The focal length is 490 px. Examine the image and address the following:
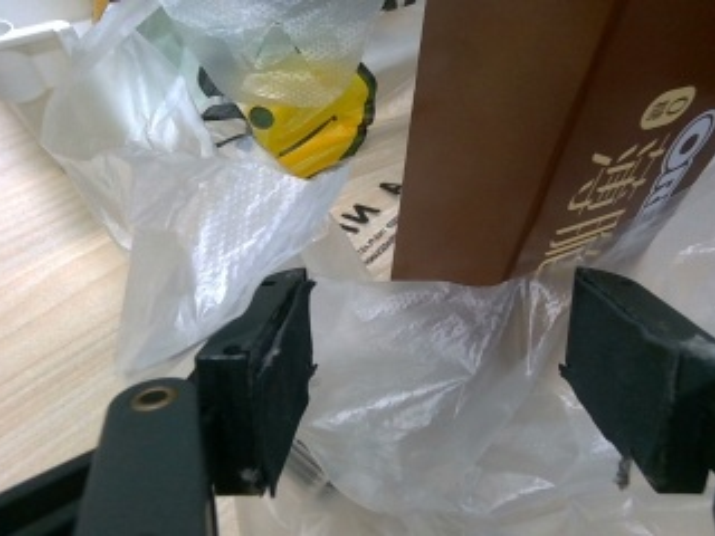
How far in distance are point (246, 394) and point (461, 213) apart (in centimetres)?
7.1

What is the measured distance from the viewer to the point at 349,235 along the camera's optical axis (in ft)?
0.78

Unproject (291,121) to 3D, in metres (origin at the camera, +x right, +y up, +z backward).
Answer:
(-0.032, 0.072, -0.241)

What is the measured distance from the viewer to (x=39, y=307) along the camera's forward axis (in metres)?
0.21

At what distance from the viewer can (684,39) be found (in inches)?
2.73

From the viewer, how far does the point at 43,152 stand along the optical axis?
0.888 feet

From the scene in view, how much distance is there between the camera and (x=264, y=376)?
73 mm

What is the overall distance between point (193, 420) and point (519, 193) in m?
0.07

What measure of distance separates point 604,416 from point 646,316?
2.1 centimetres

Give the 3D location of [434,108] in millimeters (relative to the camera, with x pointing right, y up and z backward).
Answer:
(18, 37, -112)

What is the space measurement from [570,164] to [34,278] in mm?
224

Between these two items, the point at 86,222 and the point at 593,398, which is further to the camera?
the point at 86,222

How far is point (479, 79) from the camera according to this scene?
0.09m

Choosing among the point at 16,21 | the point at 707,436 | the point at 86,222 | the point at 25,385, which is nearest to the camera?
the point at 707,436

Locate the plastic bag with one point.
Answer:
(421, 369)

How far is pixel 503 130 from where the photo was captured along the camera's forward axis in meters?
0.09

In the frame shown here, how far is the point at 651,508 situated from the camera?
15.7cm

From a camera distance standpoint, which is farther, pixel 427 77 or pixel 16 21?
pixel 16 21
